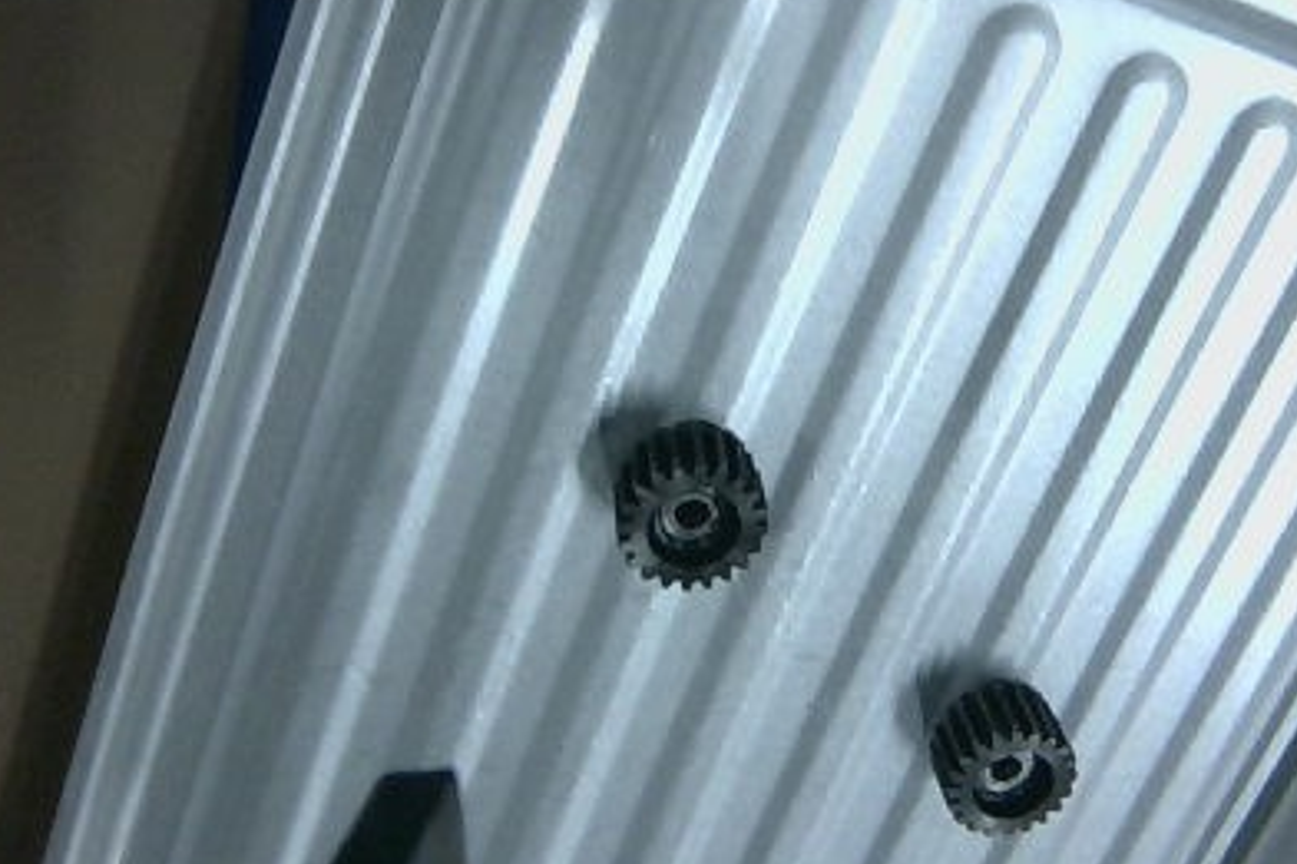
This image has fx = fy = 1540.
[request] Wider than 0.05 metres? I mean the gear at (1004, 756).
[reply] No
